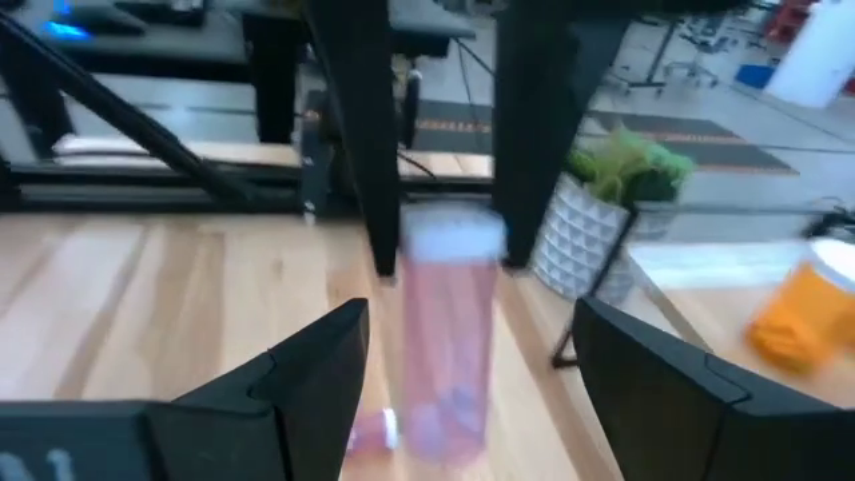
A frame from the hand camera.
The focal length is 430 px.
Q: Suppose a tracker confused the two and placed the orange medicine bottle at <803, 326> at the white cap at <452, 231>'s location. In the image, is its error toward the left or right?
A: left
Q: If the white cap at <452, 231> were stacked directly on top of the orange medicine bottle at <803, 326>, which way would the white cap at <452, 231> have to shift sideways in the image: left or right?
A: right
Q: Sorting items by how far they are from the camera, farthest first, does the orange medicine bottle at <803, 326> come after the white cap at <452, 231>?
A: no
